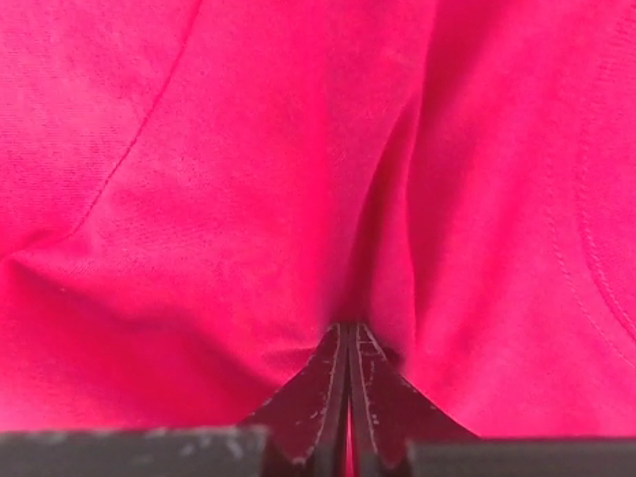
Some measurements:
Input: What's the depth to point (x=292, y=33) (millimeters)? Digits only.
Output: 116
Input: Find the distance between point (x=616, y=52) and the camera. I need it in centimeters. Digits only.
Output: 10.6
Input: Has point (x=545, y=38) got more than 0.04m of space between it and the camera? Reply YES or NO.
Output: YES
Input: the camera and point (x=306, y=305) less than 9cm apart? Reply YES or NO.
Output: NO
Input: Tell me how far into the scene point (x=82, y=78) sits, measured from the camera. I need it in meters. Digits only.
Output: 0.127
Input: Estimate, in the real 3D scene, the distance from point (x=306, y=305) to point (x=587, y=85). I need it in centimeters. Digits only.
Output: 8.3
